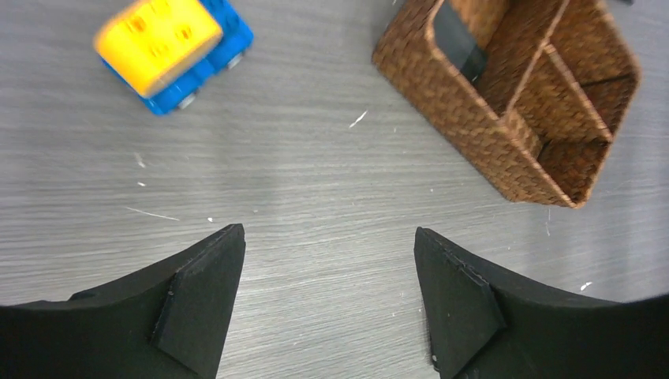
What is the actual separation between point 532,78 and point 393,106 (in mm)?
152

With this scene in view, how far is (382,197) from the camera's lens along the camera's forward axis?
342 millimetres

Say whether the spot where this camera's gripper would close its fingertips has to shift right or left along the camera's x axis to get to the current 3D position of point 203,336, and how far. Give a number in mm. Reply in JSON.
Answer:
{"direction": "left", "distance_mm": 37}

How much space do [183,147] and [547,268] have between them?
1.564 ft

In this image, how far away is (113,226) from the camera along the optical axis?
24.6cm

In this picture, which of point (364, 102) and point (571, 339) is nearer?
point (571, 339)

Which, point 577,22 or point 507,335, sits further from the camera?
point 577,22

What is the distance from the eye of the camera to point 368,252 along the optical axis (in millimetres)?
339

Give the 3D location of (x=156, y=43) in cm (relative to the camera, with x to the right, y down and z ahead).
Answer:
(-9.7, -8.1, 18.5)

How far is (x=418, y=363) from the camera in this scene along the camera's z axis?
0.377 meters

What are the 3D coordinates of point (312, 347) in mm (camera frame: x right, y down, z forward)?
(-21, 147, 320)

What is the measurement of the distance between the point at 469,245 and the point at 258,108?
0.926 ft

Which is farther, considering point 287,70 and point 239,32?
point 287,70

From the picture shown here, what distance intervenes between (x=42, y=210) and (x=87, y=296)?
0.211 m

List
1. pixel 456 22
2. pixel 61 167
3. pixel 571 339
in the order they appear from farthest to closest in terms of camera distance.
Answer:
pixel 456 22
pixel 61 167
pixel 571 339

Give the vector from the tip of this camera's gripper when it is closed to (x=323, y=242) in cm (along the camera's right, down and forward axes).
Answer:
(-0.7, 3.0, 16.8)

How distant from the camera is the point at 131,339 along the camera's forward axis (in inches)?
2.61

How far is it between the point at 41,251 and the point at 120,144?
0.088 metres

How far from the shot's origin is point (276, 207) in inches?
11.68

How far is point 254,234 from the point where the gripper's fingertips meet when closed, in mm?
156

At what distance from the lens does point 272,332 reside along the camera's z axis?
0.302 m

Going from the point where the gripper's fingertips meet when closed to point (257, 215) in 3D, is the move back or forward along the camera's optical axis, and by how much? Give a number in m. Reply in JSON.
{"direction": "forward", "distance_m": 0.141}

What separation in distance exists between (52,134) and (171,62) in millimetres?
112

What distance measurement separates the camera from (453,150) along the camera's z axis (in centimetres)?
37.7

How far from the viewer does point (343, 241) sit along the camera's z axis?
0.326m

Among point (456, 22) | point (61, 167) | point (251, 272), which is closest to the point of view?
point (61, 167)

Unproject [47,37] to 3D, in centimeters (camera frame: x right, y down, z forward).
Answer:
(-19.0, -10.1, 22.3)
